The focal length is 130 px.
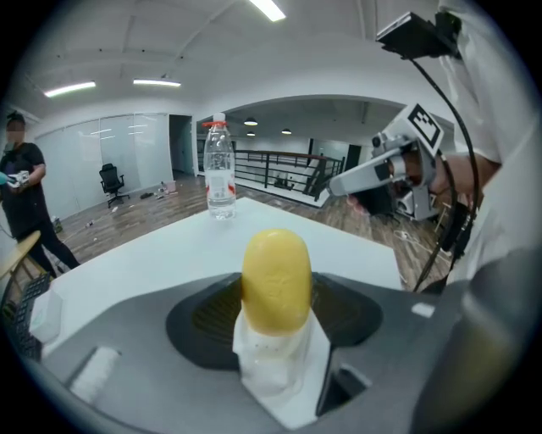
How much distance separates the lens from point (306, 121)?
19.503ft

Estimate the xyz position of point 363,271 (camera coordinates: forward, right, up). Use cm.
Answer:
(22.4, 19.6, -12.8)

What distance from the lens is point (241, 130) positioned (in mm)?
6542

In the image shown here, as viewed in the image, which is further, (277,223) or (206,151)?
(277,223)

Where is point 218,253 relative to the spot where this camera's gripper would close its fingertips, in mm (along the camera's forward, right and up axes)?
(149, -125, -36)

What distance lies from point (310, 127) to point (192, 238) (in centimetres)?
800.5

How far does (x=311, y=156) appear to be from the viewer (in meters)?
2.26

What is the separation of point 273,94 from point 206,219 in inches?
121.93

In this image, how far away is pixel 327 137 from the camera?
6210 mm

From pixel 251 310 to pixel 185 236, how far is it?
29.6 cm

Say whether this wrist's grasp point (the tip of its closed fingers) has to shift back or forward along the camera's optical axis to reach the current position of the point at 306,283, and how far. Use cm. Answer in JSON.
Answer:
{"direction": "back", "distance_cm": 2.4}

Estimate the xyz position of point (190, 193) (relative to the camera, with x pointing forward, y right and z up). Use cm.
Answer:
(274.3, -194.0, 44.4)

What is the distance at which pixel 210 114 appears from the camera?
10.643ft

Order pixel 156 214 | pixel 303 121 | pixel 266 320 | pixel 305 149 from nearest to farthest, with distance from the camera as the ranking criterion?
1. pixel 266 320
2. pixel 156 214
3. pixel 303 121
4. pixel 305 149

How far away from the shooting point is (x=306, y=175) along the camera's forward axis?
2516 millimetres

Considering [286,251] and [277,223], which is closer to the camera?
[286,251]

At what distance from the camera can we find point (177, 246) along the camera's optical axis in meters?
0.26

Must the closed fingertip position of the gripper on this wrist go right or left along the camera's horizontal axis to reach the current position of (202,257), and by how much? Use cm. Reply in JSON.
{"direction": "left", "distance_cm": 15.4}

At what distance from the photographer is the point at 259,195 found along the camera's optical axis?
2.88m

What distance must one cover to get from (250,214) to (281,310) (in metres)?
0.36

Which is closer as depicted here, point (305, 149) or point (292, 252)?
point (292, 252)

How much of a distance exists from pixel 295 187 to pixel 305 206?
81.8 centimetres

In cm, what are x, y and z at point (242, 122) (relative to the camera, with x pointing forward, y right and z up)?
(614.3, -163.0, 498.5)

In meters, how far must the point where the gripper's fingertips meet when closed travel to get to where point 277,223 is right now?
0.28

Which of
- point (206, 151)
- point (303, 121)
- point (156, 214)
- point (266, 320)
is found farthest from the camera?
point (303, 121)

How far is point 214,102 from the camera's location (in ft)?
9.83

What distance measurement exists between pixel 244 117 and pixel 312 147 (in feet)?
16.72
